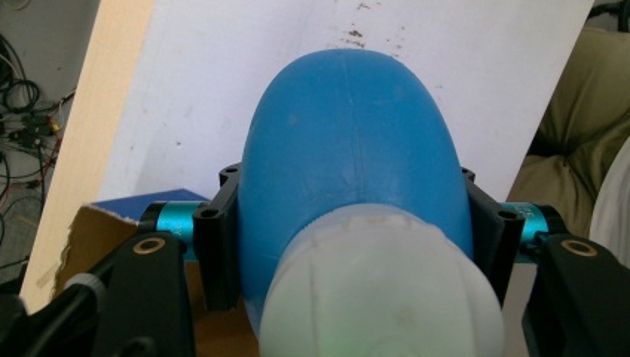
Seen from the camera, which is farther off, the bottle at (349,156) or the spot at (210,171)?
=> Farther: the spot at (210,171)
